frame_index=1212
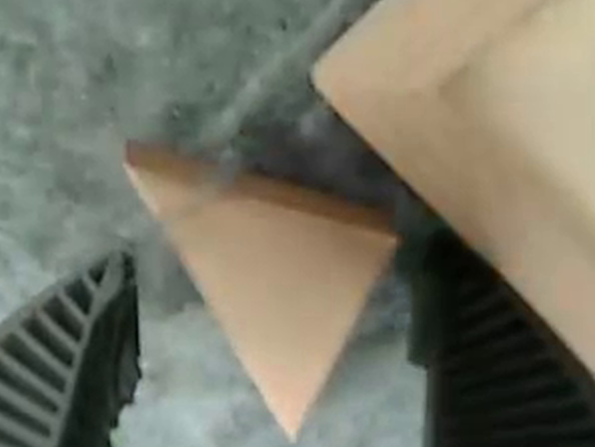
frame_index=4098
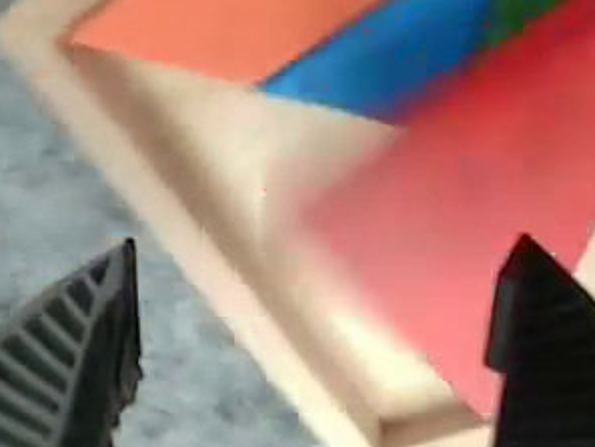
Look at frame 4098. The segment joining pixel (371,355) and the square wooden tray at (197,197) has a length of 4.7 centimetres.
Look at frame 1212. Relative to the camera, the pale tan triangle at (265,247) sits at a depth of 11.8 centimetres.
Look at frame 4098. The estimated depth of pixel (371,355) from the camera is 18.5 centimetres.
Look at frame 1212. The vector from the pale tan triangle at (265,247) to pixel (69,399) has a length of 3.3 centimetres.
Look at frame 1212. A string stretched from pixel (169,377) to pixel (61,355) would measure 2.6 centimetres.
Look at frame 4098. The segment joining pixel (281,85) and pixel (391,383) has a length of 7.0 centimetres.
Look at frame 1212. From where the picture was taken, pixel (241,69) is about 10.7 centimetres away.
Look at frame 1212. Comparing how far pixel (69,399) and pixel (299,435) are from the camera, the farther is pixel (299,435).
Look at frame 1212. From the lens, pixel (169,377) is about 12.9 centimetres away.
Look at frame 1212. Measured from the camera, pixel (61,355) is 10.5 centimetres away.
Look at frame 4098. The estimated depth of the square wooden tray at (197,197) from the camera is 17.5 centimetres.
